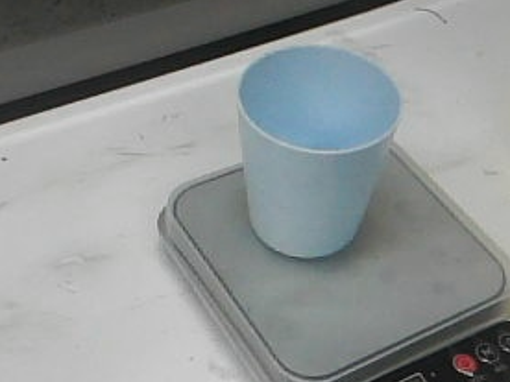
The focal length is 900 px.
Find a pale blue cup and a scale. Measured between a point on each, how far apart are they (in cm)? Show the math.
Pale blue cup: at (318, 107), depth ≈ 44.1 cm
Scale: at (392, 344), depth ≈ 42.8 cm
Gap in the image plane ≈ 12.0 cm
Depth gap = 44.1 - 42.8 = 1.3 cm
Total distance = sqrt(gap in the image plane^2 + depth gap^2) = sqrt(12.0^2 + 1.3^2) = 12.1 cm
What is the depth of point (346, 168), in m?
0.395
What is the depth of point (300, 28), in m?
0.655
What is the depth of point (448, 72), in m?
0.627
